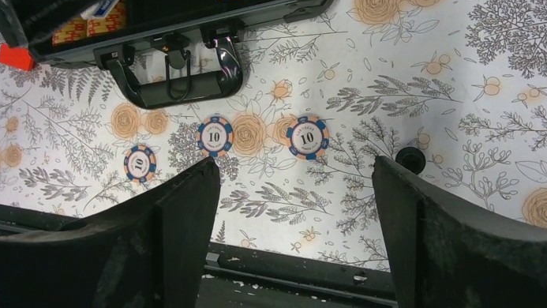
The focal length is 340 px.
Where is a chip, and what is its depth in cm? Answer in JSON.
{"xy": [307, 130], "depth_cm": 31.1}
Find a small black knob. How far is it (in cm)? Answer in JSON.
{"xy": [409, 158], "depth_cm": 27.7}
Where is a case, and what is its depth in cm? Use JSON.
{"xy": [204, 19], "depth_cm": 29.1}
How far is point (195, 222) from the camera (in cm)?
11.4
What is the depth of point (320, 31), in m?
0.314
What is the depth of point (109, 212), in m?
0.088
